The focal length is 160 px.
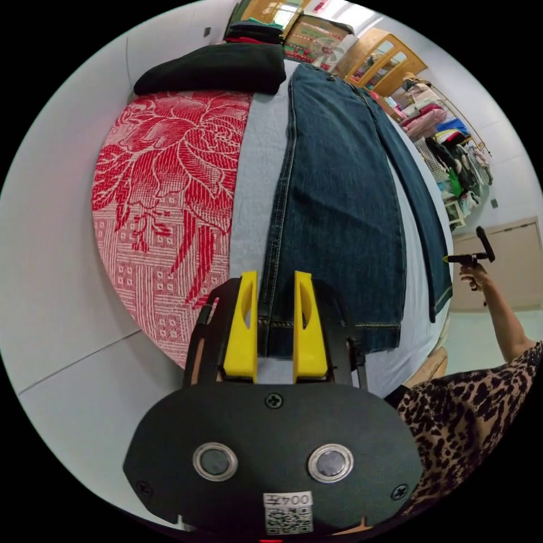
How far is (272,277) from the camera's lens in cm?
13.5

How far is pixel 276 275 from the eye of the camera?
0.135 metres

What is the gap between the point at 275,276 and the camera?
0.443 feet
